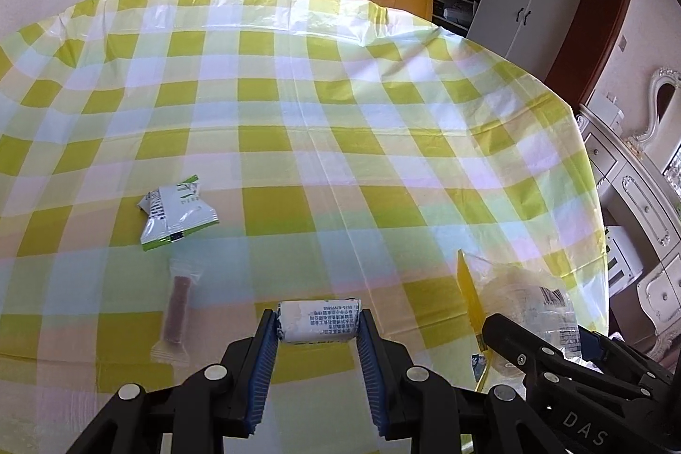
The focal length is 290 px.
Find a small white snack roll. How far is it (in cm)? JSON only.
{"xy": [309, 319], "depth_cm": 11.1}
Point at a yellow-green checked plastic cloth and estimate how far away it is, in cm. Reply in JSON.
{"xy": [357, 142], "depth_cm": 33.2}
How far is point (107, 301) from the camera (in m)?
0.161
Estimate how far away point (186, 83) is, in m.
0.331
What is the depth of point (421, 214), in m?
0.276
